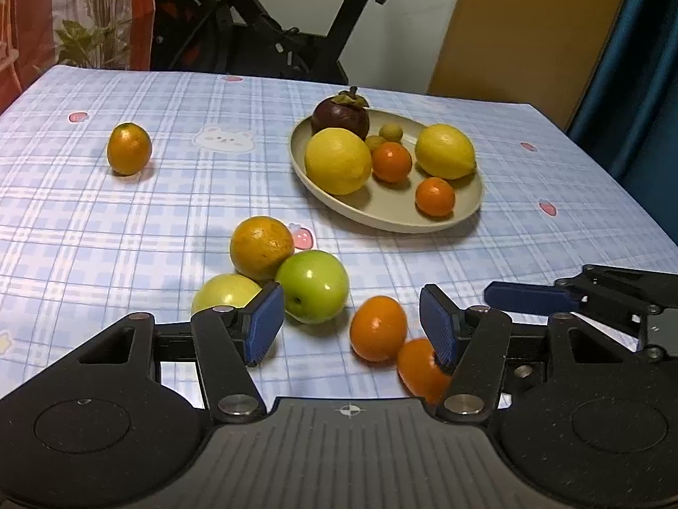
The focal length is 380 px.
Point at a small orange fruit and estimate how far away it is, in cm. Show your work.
Pixel: (379, 322)
Edge pixels: (353, 316), (404, 341)
Size in the image = sqrt((404 - 353)^2 + (341 - 316)^2) = 57 px
Physical size ≈ 3.4 cm
Depth = focal length * physical size / size in the image = 380 * 3.4 / 57 = 22.7 cm
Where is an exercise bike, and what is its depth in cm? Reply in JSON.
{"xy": [197, 35], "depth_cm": 108.5}
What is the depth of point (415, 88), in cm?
135.9
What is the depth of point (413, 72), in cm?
132.6
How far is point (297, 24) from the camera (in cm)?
129.4
